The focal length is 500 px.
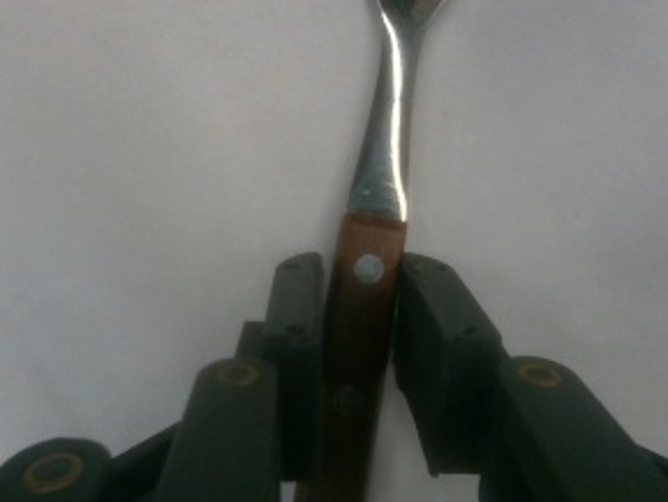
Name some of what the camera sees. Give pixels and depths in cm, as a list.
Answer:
- fork [382, 156]: 10.6 cm

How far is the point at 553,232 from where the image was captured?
0.366ft

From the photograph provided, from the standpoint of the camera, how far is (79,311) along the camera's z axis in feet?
0.363

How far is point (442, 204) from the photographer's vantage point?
111 mm

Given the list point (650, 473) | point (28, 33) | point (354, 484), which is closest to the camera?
point (650, 473)

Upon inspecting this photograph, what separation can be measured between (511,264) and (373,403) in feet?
0.153

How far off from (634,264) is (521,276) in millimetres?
25

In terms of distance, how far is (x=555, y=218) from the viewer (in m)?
0.111

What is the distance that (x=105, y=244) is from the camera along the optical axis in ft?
0.361

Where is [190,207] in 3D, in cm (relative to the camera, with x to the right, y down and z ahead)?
(-3.2, -1.0, 11.0)

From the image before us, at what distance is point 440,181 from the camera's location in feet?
0.364

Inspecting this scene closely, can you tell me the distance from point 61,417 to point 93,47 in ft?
0.273

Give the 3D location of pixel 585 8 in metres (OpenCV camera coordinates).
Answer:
(0.054, -0.052, 0.110)

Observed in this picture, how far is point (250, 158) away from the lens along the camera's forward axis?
11.0 centimetres

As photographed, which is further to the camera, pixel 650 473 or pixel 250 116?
pixel 250 116

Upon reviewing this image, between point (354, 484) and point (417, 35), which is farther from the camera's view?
point (417, 35)

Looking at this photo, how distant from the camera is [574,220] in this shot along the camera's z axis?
0.366 ft

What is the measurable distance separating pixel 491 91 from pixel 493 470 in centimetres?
7.8
